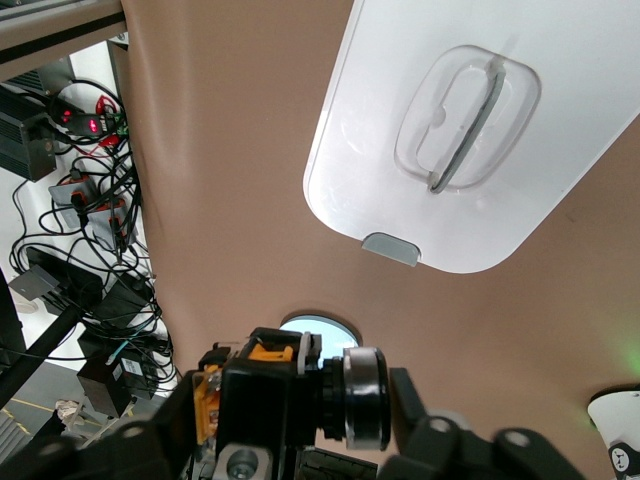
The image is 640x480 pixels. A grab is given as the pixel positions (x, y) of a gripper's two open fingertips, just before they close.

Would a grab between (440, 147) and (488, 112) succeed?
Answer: No

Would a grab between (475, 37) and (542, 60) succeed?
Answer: No

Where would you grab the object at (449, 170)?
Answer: [[448, 124], [479, 136]]

